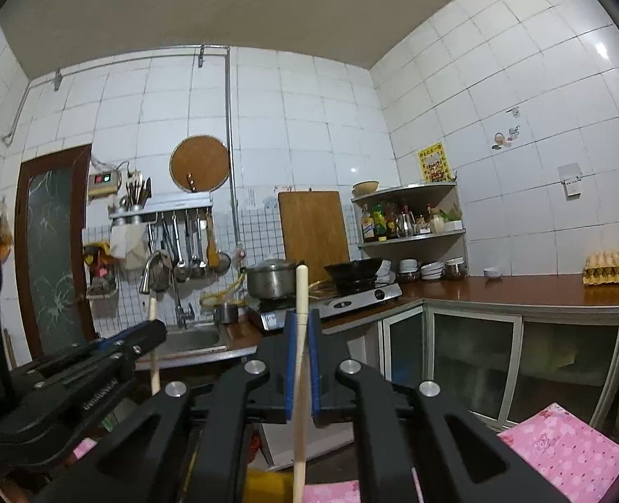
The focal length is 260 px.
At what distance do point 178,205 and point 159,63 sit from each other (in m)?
1.163

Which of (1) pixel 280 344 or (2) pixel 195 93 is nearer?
(1) pixel 280 344

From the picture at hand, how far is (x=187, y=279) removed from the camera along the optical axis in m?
1.202

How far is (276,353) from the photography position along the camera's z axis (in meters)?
0.088

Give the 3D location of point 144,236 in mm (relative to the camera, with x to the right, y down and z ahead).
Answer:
(-831, -73, 1112)

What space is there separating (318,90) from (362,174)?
2.521ft

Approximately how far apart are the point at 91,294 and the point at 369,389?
1.388 metres

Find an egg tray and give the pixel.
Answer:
[609,268]

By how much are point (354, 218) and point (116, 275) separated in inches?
60.65

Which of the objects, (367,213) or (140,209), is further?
(367,213)

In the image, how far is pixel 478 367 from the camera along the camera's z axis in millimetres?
921

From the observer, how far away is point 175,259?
1.122 m

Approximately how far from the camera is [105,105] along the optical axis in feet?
3.527

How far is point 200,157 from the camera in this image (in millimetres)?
1327

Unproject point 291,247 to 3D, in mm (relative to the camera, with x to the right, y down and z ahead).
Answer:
(-104, -22, 1524)

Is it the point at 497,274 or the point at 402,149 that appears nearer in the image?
the point at 497,274

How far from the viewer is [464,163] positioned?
1.408m

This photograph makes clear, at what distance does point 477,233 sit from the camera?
4.585 feet
